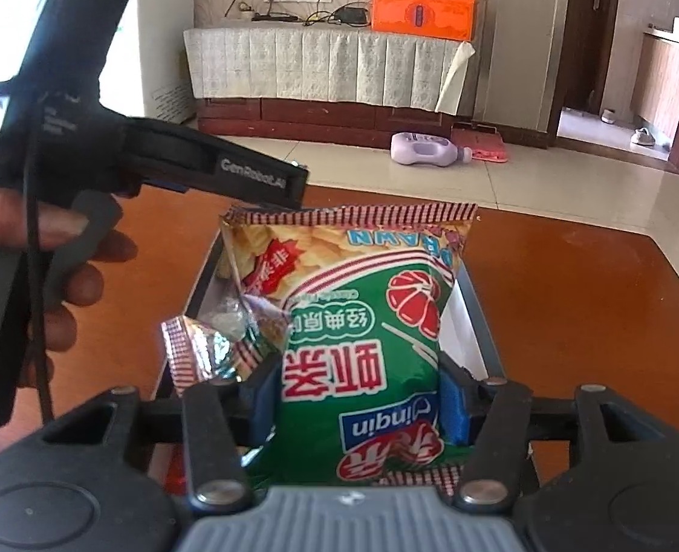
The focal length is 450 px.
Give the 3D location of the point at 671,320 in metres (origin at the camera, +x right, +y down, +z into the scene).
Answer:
(0.280, 0.042, 0.301)

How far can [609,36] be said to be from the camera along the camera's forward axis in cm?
252.5

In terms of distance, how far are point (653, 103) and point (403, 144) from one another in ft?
7.388

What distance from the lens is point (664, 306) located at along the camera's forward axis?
1.037 ft

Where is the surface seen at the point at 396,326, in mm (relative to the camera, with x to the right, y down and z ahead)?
(15, 13, 115)

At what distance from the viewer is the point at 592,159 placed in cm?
197.2

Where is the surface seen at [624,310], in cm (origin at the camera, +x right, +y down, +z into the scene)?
(23.4, 3.1, 31.5)

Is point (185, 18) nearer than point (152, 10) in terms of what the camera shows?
No

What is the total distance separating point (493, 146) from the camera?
1851mm

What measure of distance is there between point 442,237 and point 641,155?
2759 mm

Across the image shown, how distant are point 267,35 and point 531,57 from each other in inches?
48.09

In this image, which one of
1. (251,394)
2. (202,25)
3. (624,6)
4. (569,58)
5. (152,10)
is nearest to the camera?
(251,394)

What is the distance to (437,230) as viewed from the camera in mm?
146

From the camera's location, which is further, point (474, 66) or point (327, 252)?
point (474, 66)

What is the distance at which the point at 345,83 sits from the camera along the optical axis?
1698mm

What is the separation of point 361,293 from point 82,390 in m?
0.216

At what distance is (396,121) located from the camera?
5.794 ft

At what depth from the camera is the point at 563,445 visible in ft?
0.710

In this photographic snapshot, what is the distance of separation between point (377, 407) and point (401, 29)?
177.0 centimetres

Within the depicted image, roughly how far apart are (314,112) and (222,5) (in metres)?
0.859

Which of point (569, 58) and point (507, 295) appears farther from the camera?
point (569, 58)

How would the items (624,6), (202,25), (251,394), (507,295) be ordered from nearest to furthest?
(251,394) → (507,295) → (202,25) → (624,6)

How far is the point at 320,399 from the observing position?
0.108m
